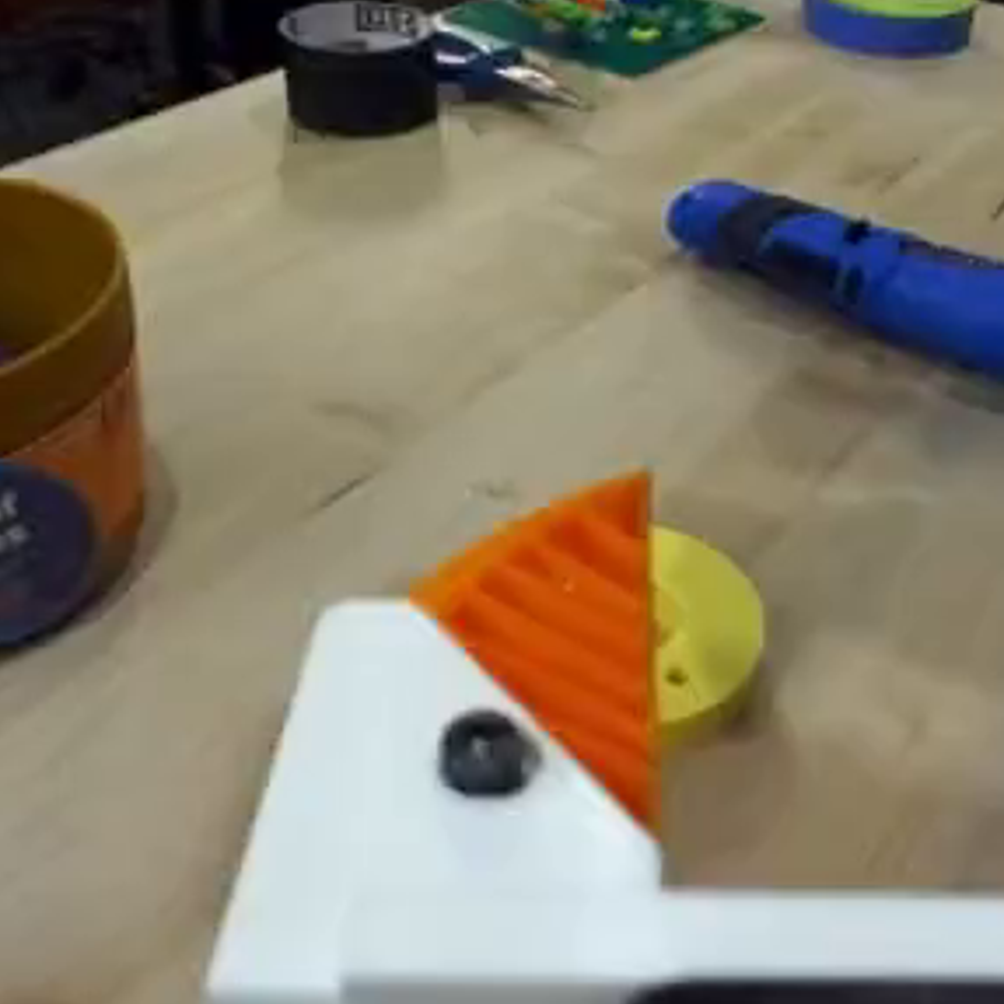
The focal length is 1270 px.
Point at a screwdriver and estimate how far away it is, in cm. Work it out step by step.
Location: (953, 302)
Edges: (899, 346), (933, 243)
Size in pixels = √((933 − 899)² + (346 − 243)²) = 108 px
Real size ≈ 4.5 cm
Distance from the camera = focal length × real size ÷ size in pixels = 1270 × 4.5 ÷ 108 = 52.9 cm
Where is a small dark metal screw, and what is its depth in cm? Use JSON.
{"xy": [488, 764], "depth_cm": 13.2}
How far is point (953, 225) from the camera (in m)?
0.650
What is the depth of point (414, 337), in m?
0.542
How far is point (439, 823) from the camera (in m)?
0.127
